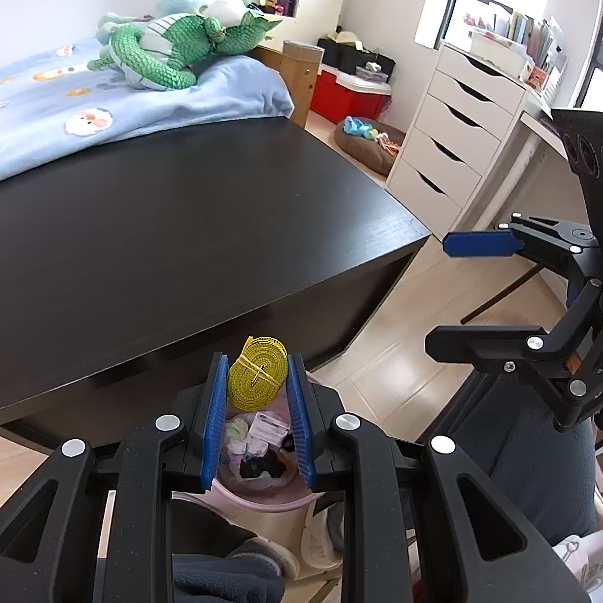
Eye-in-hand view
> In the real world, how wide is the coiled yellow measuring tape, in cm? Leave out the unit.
2.0
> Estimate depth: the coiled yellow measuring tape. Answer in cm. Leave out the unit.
11.3
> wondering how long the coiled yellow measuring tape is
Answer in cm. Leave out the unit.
3.1
